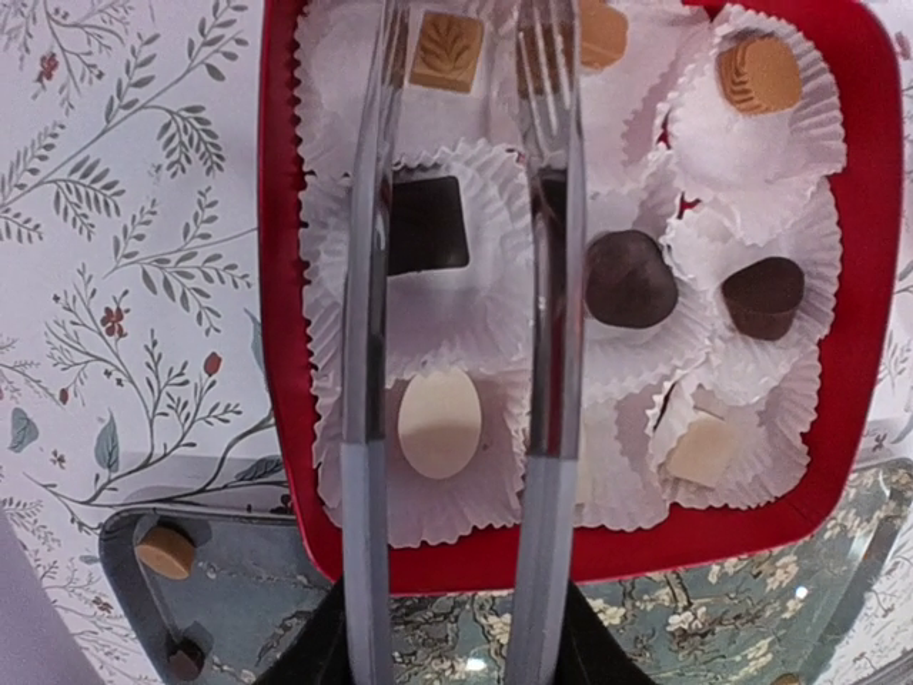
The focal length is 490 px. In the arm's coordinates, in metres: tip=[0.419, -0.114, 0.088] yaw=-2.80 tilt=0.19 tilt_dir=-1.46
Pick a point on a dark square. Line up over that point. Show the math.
Dark square: pixel (425, 221)
Spot straight below the gripper: (445, 439)
Offset right in the picture ≈ -0.005 m
Offset up in the picture ≈ 0.070 m
Picture right, in the arm's axes = (cos(yaw), sin(yaw)) = (cos(-2.80), sin(-2.80)) = (-0.942, -0.335)
Picture up, in the arm's axes = (-sin(yaw), cos(yaw)) = (0.335, -0.942)
Move = offset right · picture right + offset up · picture up = -0.005 · (-0.942, -0.335) + 0.070 · (0.335, -0.942) = (0.028, -0.064) m
Goal = tip + move = (0.419, -0.114) + (0.028, -0.064) = (0.447, -0.178) m
Length of the move = √(0.028² + (-0.064)²) = 0.070 m
Already lined up (within 0.02 m)? 0.070 ≥ 0.02, so no
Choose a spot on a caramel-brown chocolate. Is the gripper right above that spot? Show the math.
Caramel-brown chocolate: pixel (448, 50)
Spot straight below the gripper: (445, 439)
Offset right in the picture ≈ 0.003 m
Offset up in the picture ≈ 0.121 m
Picture right, in the arm's axes = (cos(yaw), sin(yaw)) = (cos(-2.80), sin(-2.80)) = (-0.942, -0.335)
Picture up, in the arm's axes = (-sin(yaw), cos(yaw)) = (0.335, -0.942)
Move = offset right · picture right + offset up · picture up = 0.003 · (-0.942, -0.335) + 0.121 · (0.335, -0.942) = (0.038, -0.115) m
Goal = tip + move = (0.419, -0.114) + (0.038, -0.115) = (0.457, -0.229) m
Length of the move = √(0.038² + (-0.115)²) = 0.121 m
Lined up (within 0.02 m)? 0.121 ≥ 0.02, so no
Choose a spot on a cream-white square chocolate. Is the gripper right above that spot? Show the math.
Cream-white square chocolate: pixel (699, 460)
Spot straight below the gripper: (445, 439)
Offset right in the picture ≈ 0.097 m
Offset up in the picture ≈ -0.016 m
Picture right, in the arm's axes = (cos(yaw), sin(yaw)) = (cos(-2.80), sin(-2.80)) = (-0.942, -0.335)
Picture up, in the arm's axes = (-sin(yaw), cos(yaw)) = (0.335, -0.942)
Move = offset right · picture right + offset up · picture up = 0.097 · (-0.942, -0.335) + (-0.016) · (0.335, -0.942) = (-0.097, -0.017) m
Goal = tip + move = (0.419, -0.114) + (-0.097, -0.017) = (0.322, -0.131) m
Length of the move = √((-0.097)² + (-0.017)²) = 0.098 m
Lined up (within 0.02 m)? 0.098 ≥ 0.02, so no
